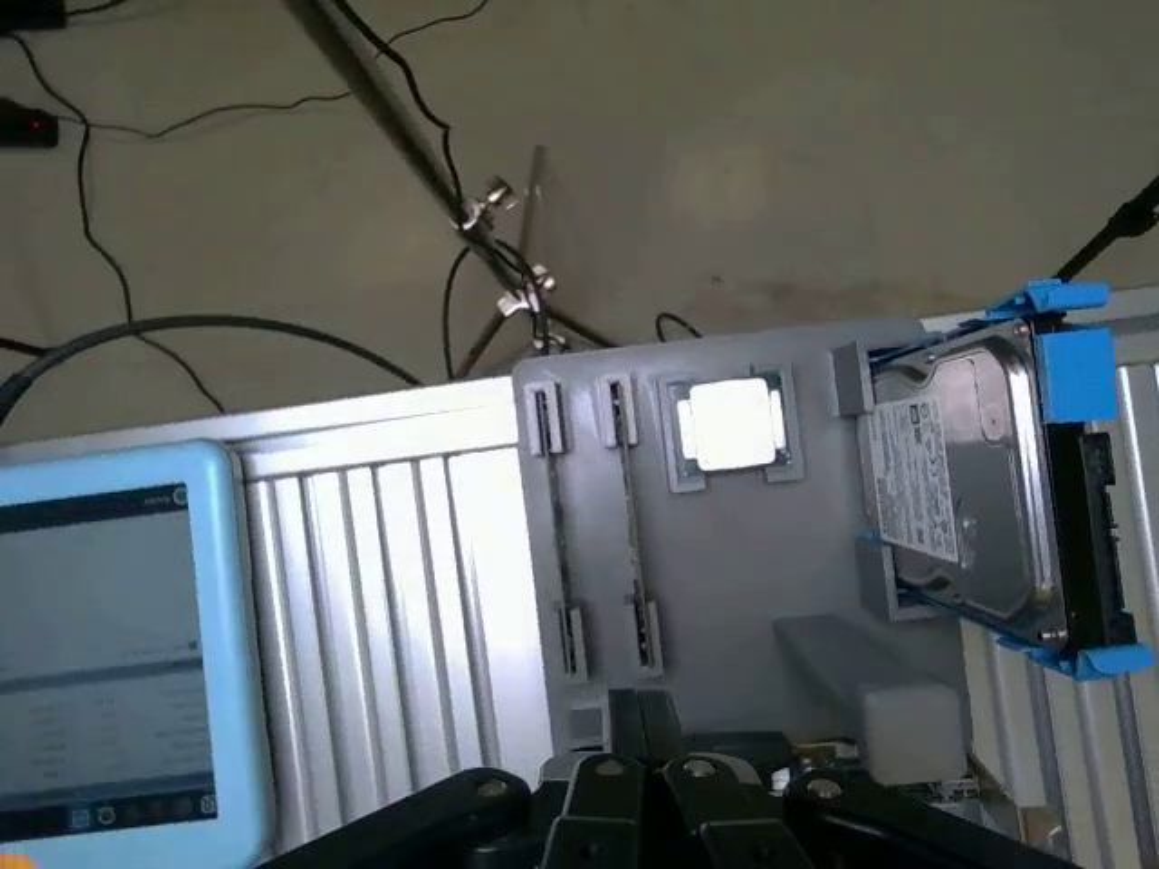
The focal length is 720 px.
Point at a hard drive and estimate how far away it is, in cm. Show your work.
Position in the image: (964, 460)
Opposite edges: (967, 332), (1010, 637)
Span in pixels = √((1010 − 967)² + (637 − 332)²) = 308 px
Actual span ≈ 10.3 cm
Depth = focal length × actual span / span in pixels = 720 × 10.3 / 308 = 24.1 cm
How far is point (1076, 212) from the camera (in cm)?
118.0
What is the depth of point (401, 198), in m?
1.256
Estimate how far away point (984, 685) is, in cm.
35.6
